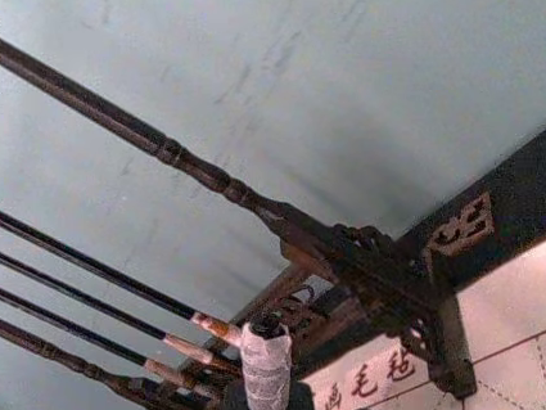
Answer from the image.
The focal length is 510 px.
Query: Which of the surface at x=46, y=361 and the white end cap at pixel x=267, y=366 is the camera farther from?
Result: The surface at x=46, y=361
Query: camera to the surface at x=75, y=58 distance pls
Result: 35.3 cm
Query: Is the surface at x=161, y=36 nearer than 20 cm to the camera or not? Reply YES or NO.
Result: NO
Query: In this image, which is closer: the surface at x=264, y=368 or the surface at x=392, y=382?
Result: The surface at x=264, y=368
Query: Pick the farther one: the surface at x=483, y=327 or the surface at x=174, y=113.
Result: The surface at x=174, y=113
